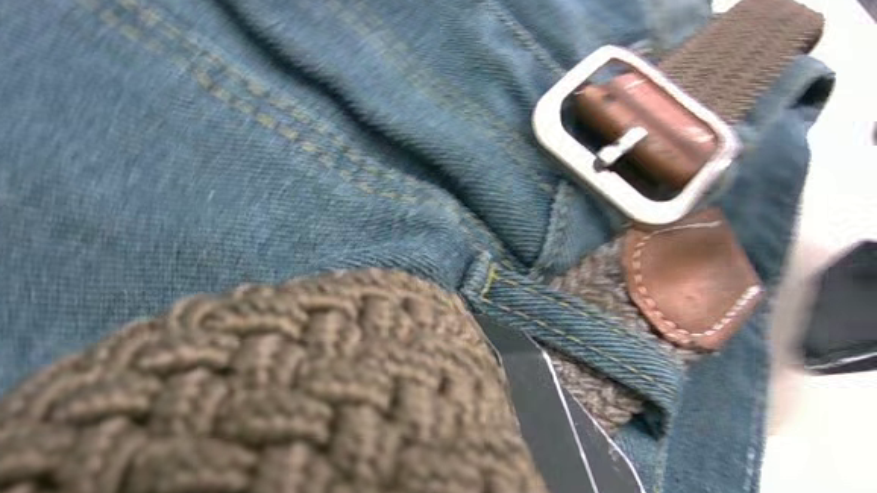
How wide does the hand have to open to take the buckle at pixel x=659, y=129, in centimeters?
Close to 3.7 cm.
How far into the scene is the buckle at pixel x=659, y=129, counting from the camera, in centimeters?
Looks like 11.6 cm.
